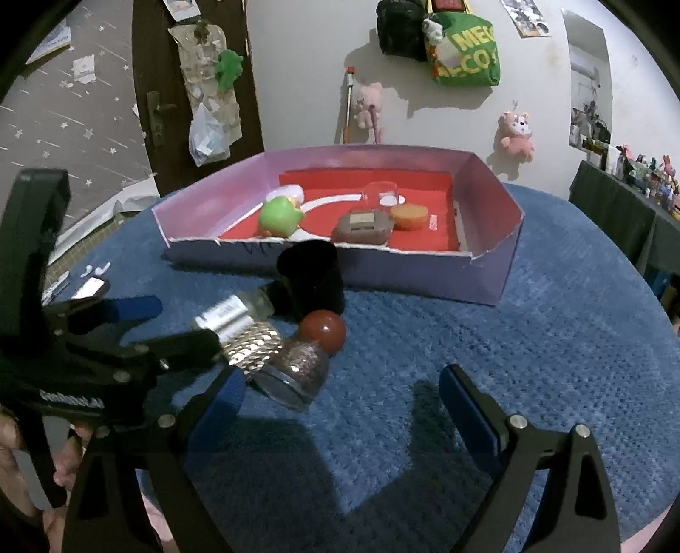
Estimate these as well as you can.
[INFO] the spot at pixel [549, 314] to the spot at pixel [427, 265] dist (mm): 105
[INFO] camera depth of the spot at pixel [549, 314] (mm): 146
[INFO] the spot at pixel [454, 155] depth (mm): 278
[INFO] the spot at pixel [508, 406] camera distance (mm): 105
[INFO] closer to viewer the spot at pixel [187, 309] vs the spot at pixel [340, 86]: spot at pixel [187, 309]
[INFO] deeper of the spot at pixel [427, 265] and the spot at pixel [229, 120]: spot at pixel [229, 120]
